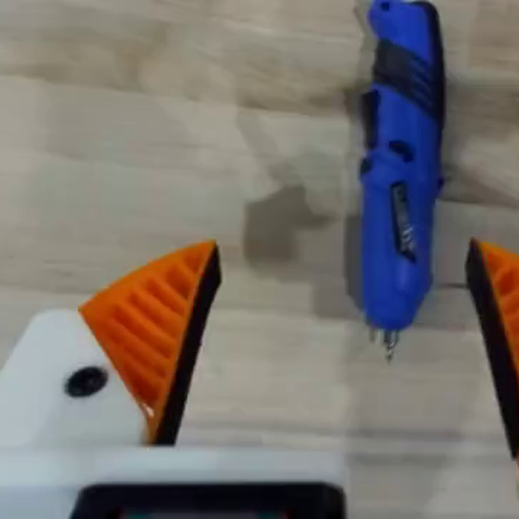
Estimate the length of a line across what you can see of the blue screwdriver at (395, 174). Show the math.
True span ~ 5.2 cm
Edges: (359, 173), (441, 177)
Span in pixels = sqrt((441 - 359)**2 + (177 - 173)**2) = 82 px
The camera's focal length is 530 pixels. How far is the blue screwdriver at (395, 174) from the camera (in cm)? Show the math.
Depth = focal length * true span / span in pixels = 530 * 5.2 / 82 = 33.6 cm
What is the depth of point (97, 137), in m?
0.350
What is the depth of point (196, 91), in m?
0.352
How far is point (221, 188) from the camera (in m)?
0.358
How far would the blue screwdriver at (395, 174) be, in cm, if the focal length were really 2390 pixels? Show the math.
Depth = focal length * true span / span in pixels = 2390 * 5.2 / 82 = 151.6 cm
